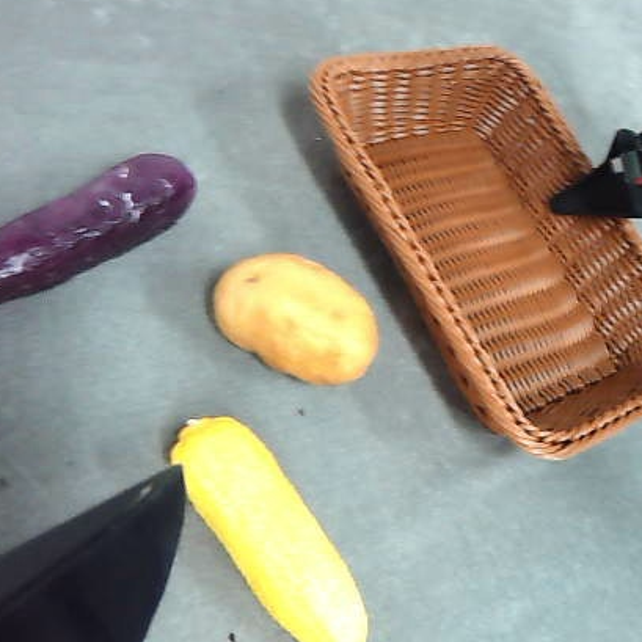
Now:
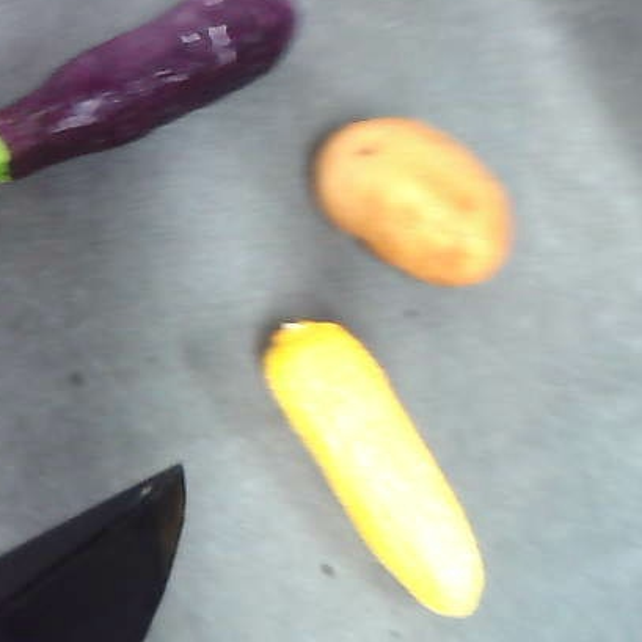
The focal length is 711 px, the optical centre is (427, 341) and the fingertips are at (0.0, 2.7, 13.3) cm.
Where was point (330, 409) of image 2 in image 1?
[227, 485]
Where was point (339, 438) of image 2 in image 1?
[235, 509]
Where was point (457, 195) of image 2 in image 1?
[329, 307]
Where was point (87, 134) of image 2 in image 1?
[18, 281]
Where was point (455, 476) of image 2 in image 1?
[345, 546]
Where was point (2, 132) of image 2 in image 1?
out of view
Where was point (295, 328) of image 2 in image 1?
[196, 423]
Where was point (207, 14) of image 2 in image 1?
[118, 185]
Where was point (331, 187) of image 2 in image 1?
[226, 311]
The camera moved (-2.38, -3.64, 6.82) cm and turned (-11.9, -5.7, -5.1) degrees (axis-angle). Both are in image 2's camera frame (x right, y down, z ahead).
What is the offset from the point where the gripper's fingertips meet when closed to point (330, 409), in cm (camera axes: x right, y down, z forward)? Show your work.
Match in image 1: (227, 485)
Lens distortion: small
With the camera's turn undone = (227, 485) rotated by (11.9, 5.7, 5.1) degrees = (299, 320)
Disparity in y = 320 − 409 = -89 px
Pixels from centre = 320 − 341 = -21 px
Depth = (focal length × move down − pixels from centre × move ahead) ÷ disparity = (711 × (-3.64) − (-21) × 6.82) ÷ (-89) = (-2588.04 − (-143.22)) ÷ (-89) = -2444.82 ÷ (-89) = 27.5 cm
Right of the camera = (x − centre x) × depth ÷ focal length = (330 − 427) × 27.5 ÷ 711 = -3.8 cm
Down from the camera = (y − centre y) × depth ÷ focal length = (409 − 341) × 27.5 ÷ 711 = 2.6 cm
From the fingertips = (right, down, depth) − fingertips = (-3.8, 2.6, 27.5) − (0.0, 2.7, 13.3) = (-3.8, -0.1, 14.2) cm
Is that point where the fingertips would close? no
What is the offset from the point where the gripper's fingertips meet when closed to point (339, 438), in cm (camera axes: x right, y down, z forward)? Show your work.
Match in image 1: (235, 509)
Lens distortion: small
With the camera's turn undone = (235, 509) rotated by (11.9, 5.7, 5.1) degrees = (306, 343)
Disparity in y = 343 − 438 = -95 px
Pixels from centre = 343 − 341 = 2 px
Depth = (focal length × move down − pixels from centre × move ahead) ÷ disparity = (711 × (-3.64) − 2 × 6.82) ÷ (-95) = (-2588.04 − 13.64) ÷ (-95) = -2601.68 ÷ (-95) = 27.4 cm
Right of the camera = (x − centre x) × depth ÷ focal length = (339 − 427) × 27.4 ÷ 711 = -3.4 cm
Down from the camera = (y − centre y) × depth ÷ focal length = (438 − 341) × 27.4 ÷ 711 = 3.7 cm
From the fingertips = (right, down, depth) − fingertips = (-3.4, 3.7, 27.4) − (0.0, 2.7, 13.3) = (-3.4, 1.0, 14.1) cm
Is that point where the fingertips would close? no
